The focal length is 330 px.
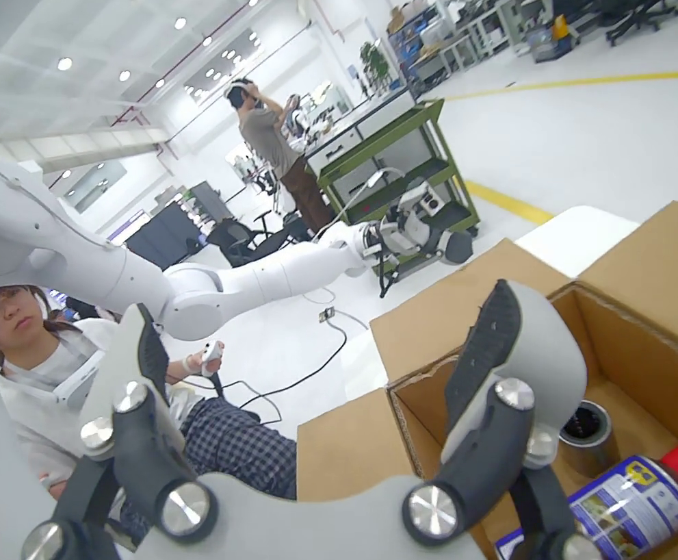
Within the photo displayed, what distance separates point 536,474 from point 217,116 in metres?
5.952

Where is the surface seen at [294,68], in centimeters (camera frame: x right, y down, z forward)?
(-75.9, -353.4, 540.2)

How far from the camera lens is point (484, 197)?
6.626 feet

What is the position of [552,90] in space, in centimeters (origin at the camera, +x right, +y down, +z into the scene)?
(175.9, -156.6, 265.6)

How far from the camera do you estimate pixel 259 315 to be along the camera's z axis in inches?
103.79

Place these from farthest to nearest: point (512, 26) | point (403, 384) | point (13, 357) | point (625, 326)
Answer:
point (512, 26), point (13, 357), point (403, 384), point (625, 326)

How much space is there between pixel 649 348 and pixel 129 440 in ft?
1.211

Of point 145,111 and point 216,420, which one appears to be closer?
point 216,420

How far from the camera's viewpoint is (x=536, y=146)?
213.4 cm

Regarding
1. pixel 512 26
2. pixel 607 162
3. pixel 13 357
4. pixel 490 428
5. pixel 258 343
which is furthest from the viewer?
pixel 512 26

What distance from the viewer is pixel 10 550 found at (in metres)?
0.211

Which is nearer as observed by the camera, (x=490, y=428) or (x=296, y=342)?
(x=490, y=428)

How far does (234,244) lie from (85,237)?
87.12 inches

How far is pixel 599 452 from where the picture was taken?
0.295m

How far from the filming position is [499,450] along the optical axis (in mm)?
65

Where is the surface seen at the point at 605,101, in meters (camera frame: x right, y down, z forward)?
(1.729, -1.158, 2.064)

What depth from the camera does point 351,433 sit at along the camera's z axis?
1.162 ft

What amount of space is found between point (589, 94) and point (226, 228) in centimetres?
283.7

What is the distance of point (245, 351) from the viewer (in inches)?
90.39

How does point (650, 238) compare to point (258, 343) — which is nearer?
point (650, 238)

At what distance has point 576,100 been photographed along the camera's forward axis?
7.515 feet

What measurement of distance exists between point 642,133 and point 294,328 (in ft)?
7.406

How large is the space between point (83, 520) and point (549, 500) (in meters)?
0.099
